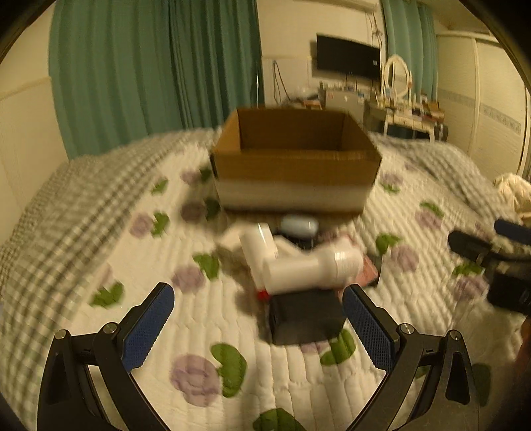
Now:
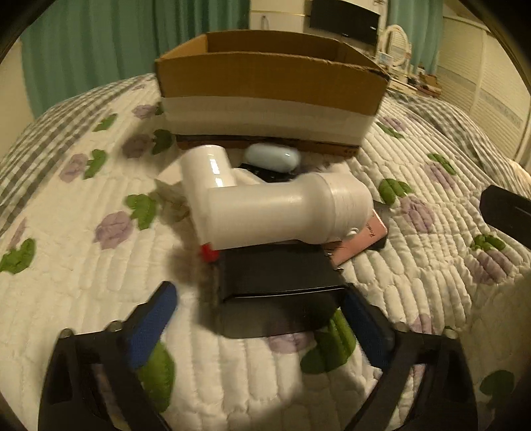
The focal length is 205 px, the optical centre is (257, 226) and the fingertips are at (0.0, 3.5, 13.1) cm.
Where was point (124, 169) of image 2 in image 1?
[186, 231]
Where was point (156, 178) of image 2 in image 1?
[217, 243]
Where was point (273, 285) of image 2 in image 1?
[303, 314]
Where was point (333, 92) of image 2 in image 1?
[340, 178]
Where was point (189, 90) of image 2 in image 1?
[237, 179]
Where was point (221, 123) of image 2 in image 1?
[258, 200]
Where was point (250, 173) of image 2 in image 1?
[286, 242]
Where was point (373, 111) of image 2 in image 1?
[370, 184]
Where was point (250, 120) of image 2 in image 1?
[281, 199]
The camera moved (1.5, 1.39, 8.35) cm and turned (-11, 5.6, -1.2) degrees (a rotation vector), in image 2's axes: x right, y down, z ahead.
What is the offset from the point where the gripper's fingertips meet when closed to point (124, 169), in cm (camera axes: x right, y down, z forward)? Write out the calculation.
In image 1: (186, 231)
Lens distortion: too large to triangulate
Depth ~ 17.5 cm
Right of the camera ~ -13.9 cm
Down from the camera ~ -6.0 cm
Offset = (right, down, depth) - fingertips = (-13.9, -6.0, 17.5) - (0.0, 3.5, 13.1) = (-13.9, -9.5, 4.4) cm
Between the fingers? no
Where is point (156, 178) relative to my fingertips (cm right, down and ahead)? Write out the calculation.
In image 1: (217, 243)
Lens distortion: too large to triangulate
Depth ~ 15.9 cm
Right of the camera ~ -8.8 cm
Down from the camera ~ -4.2 cm
Offset = (right, down, depth) - fingertips = (-8.8, -4.2, 15.9) - (0.0, 3.5, 13.1) = (-8.8, -7.7, 2.8) cm
Between the fingers? no
